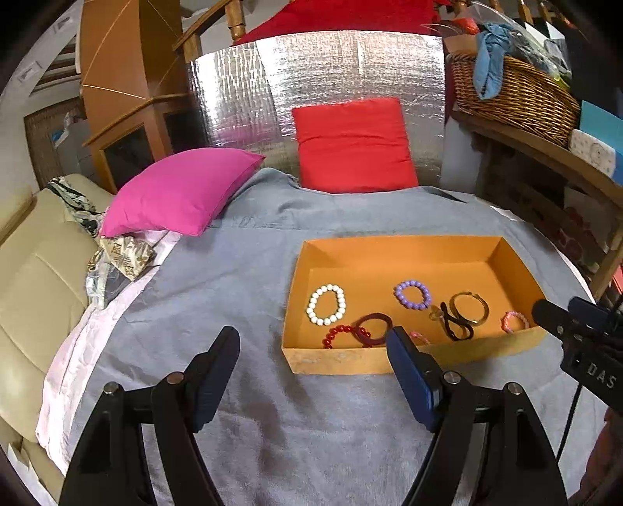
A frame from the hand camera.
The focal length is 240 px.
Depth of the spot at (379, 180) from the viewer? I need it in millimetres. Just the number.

713

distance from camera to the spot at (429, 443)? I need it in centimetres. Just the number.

17.8

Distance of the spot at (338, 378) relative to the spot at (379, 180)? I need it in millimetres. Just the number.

639

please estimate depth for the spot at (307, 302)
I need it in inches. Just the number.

14.2

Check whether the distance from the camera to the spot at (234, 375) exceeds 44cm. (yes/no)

No

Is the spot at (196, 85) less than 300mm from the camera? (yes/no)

No

